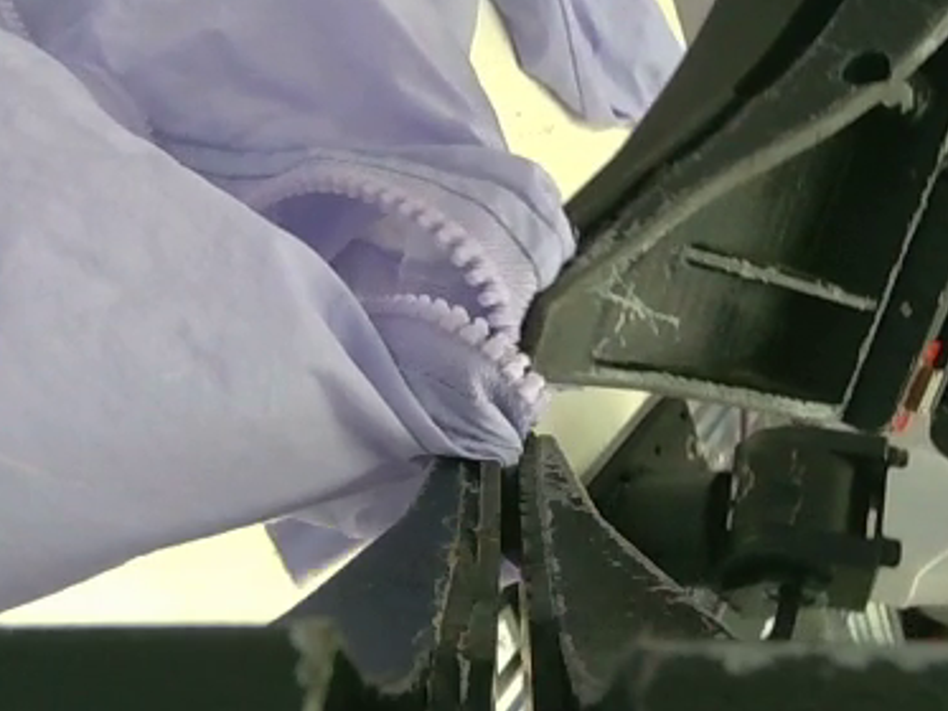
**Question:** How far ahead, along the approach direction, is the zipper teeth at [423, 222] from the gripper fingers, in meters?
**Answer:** 0.024 m

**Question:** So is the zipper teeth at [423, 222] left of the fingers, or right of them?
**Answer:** left

